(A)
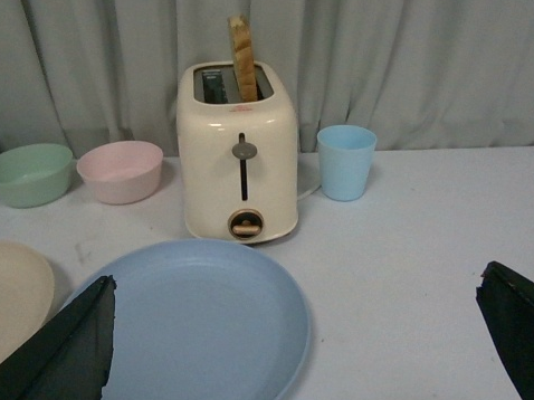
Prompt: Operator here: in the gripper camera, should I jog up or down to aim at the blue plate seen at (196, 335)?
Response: Nudge it down.

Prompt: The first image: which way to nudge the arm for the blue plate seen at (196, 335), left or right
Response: Should be left.

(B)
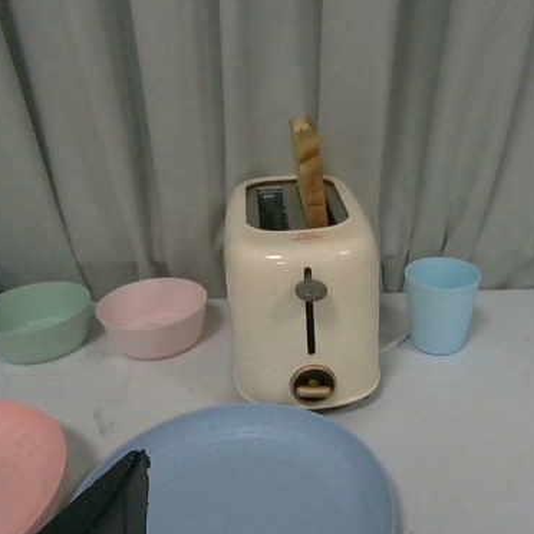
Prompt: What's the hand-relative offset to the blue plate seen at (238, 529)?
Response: To get to the blue plate seen at (238, 529): 6.0 cm to the left, 25.6 cm down and 20.1 cm forward.

